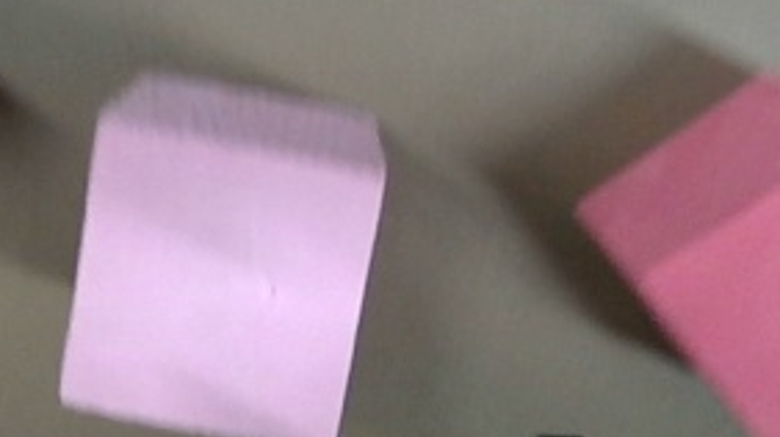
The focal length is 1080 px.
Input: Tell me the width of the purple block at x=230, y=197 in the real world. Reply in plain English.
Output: The purple block at x=230, y=197: about 6 centimetres.
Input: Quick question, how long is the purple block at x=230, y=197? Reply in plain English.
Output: Estimated 8 centimetres.
